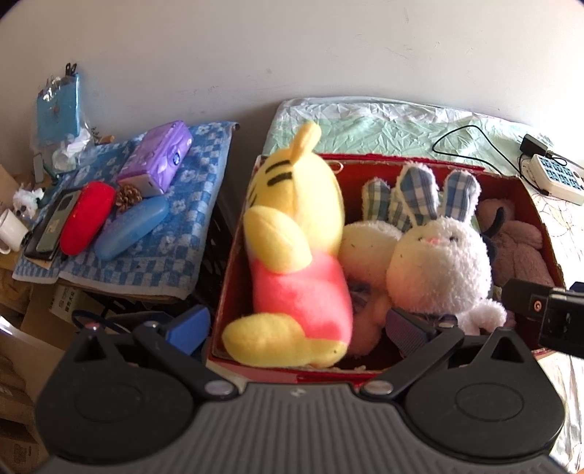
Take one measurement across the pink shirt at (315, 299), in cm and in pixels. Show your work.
Real span ≈ 6.4 cm
Endpoints: (253, 304), (350, 297)
Span in pixels = √((350 - 253)² + (304 - 297)²) = 97 px
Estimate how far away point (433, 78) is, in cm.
47.6
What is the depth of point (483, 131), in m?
0.47
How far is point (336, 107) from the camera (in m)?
0.52
